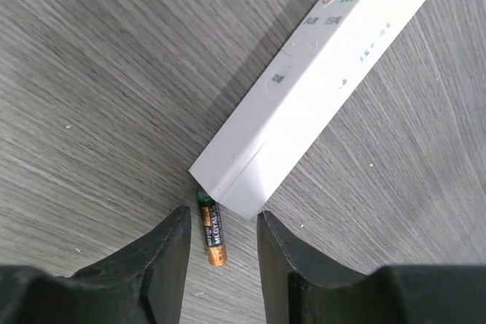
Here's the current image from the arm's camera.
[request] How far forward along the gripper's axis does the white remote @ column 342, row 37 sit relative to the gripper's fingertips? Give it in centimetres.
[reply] 3.3
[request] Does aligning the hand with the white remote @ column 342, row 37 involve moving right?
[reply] yes
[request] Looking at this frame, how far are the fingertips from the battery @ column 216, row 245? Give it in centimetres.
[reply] 2.0
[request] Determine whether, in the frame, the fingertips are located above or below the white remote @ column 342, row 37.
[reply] below
